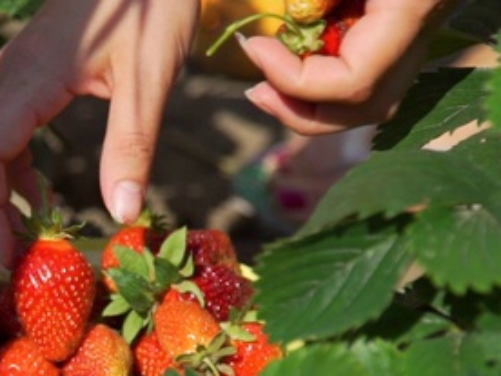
The real-world width of the strawberry held in fingers @ (53, 287) is close to 0.035 m.
Measured along its longest side, the strawberry held in fingers @ (53, 287) is about 0.064 m.
From the lens, the strawberry held in fingers @ (53, 287) is about 0.949 m away.
